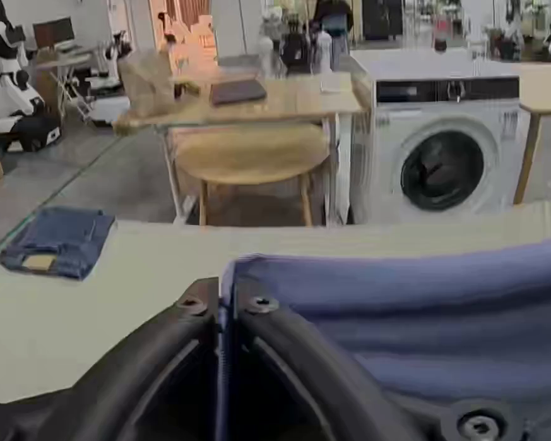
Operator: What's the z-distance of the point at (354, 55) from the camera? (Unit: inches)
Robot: 59 inches
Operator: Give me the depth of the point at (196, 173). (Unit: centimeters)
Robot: 153 centimeters
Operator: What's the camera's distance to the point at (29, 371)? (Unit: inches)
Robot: 21 inches
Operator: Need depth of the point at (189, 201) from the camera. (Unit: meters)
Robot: 1.97 meters
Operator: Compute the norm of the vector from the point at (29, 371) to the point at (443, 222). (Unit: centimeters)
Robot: 97 centimeters
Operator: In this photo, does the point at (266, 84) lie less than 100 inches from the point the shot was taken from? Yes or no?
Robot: yes
